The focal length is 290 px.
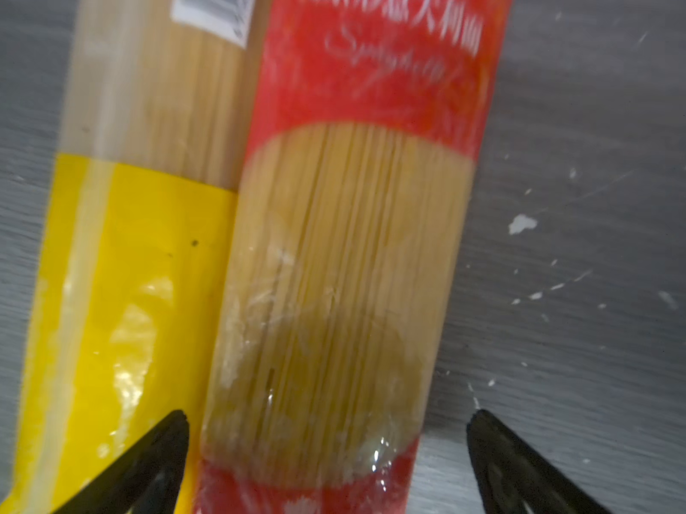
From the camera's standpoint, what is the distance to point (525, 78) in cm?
12.0

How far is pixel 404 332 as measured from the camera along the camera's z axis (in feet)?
0.32

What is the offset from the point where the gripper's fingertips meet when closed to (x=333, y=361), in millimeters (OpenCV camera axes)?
(1, -19, 0)

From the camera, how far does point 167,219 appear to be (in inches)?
3.80

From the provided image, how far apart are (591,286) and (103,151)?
0.19m

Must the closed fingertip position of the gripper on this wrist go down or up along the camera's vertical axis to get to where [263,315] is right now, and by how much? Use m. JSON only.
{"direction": "up", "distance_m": 0.033}

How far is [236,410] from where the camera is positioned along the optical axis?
0.09 meters

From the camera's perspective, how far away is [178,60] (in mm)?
95

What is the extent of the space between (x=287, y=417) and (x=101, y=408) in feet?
0.21

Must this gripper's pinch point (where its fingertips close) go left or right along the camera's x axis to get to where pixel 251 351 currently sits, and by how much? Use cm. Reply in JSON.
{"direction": "left", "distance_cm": 2.6}

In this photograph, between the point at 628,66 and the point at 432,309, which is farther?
the point at 628,66

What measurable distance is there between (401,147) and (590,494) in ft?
0.50

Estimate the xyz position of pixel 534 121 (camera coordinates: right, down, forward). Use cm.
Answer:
(7.8, -5.2, 12.1)

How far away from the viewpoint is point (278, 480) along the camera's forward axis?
92 mm

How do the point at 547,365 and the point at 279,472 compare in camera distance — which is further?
the point at 547,365

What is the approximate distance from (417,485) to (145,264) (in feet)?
0.45

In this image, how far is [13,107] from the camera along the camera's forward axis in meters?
0.12

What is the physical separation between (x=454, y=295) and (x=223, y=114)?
0.361ft

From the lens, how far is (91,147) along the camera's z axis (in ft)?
0.31

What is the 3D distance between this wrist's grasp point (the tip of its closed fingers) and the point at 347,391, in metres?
0.01

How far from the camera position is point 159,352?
99 mm

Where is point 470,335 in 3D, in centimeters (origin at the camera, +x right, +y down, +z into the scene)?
(5.3, 3.1, 12.3)

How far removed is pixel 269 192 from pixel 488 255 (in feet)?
0.30

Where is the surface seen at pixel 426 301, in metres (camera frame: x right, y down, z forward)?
(0.028, 0.014, 0.098)

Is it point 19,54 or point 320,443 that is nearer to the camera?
point 320,443
